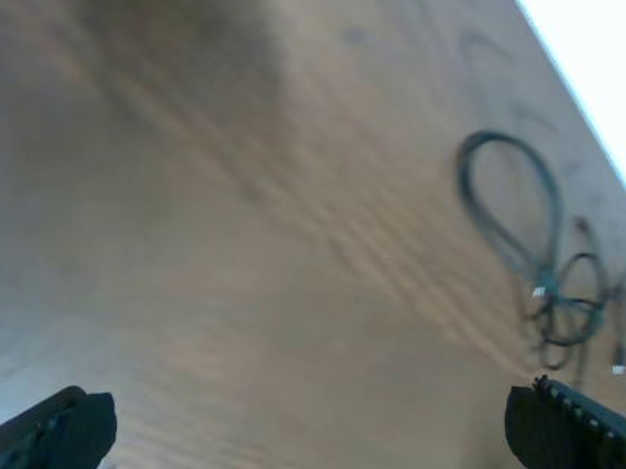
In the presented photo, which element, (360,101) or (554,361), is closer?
(360,101)

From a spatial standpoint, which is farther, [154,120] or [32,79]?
[154,120]

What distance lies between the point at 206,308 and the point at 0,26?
0.175 m

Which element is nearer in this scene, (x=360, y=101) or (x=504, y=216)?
(x=360, y=101)

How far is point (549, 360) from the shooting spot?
1.846 feet

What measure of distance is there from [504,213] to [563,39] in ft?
0.692

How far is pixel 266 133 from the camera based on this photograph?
30.4cm

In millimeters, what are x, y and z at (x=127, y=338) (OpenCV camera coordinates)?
(-101, 57, 252)

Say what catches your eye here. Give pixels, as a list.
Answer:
- cables (543, 261)

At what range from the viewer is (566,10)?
1.589ft

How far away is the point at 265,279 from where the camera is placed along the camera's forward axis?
30.7 centimetres

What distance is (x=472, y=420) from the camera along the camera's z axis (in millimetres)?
461

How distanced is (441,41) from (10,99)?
13.31 inches

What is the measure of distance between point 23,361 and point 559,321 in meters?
0.569

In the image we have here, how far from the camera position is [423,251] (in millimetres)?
407

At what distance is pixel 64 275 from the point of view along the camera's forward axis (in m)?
0.232

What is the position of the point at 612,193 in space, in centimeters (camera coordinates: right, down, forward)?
(42.7, -5.8, 66.7)

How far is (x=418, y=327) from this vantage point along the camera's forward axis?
405 mm
